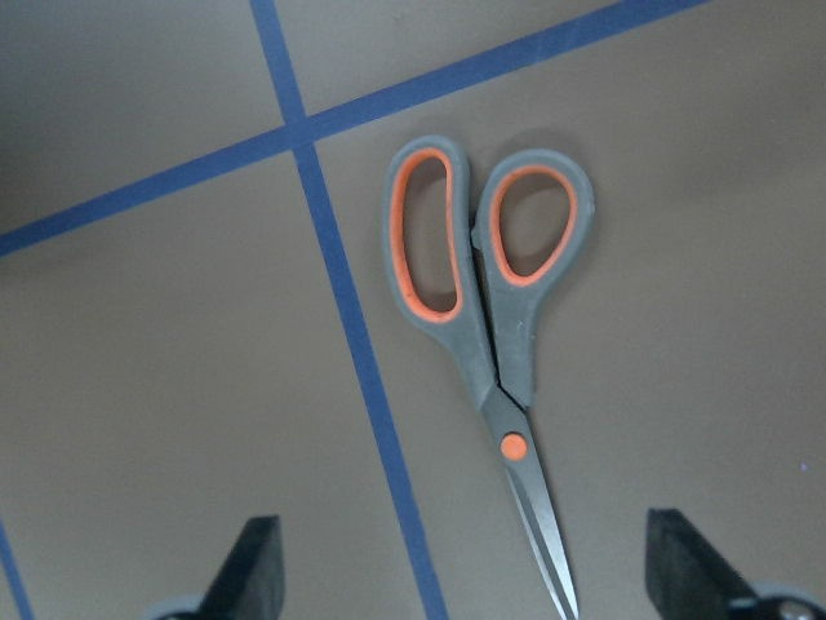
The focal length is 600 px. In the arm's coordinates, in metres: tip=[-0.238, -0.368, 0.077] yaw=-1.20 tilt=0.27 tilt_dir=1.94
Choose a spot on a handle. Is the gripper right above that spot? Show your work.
Handle: at (457, 328)
Spot straight below the gripper: (498, 442)
Gap right in the picture ≈ -0.014 m
Gap up in the picture ≈ 0.044 m
Picture right, in the arm's axes = (cos(yaw), sin(yaw)) = (cos(-1.20), sin(-1.20)) = (0.362, -0.932)
Picture up, in the arm's axes = (-sin(yaw), cos(yaw)) = (0.932, 0.362)
Move = gap right × picture right + gap up × picture up = -0.014 × (0.362, -0.932) + 0.044 × (0.932, 0.362) = (0.036, 0.029) m
New position = tip + move = (-0.238, -0.368) + (0.036, 0.029) = (-0.202, -0.339) m
Length of the move = √(0.036² + 0.029²) = 0.046 m
Lined up (within 0.02 m)? 0.046 ≥ 0.02, so no
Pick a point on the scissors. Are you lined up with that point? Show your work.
Scissors: at (492, 345)
Spot straight below the gripper: (498, 442)
Gap right in the picture ≈ -0.003 m
Gap up in the picture ≈ 0.037 m
Picture right, in the arm's axes = (cos(yaw), sin(yaw)) = (cos(-1.20), sin(-1.20)) = (0.362, -0.932)
Picture up, in the arm's axes = (-sin(yaw), cos(yaw)) = (0.932, 0.362)
Move = gap right × picture right + gap up × picture up = -0.003 × (0.362, -0.932) + 0.037 × (0.932, 0.362) = (0.033, 0.016) m
New position = tip + move = (-0.238, -0.368) + (0.033, 0.016) = (-0.205, -0.352) m
Length of the move = √(0.033² + 0.016²) = 0.037 m
Lined up (within 0.02 m)? 0.037 ≥ 0.02, so no
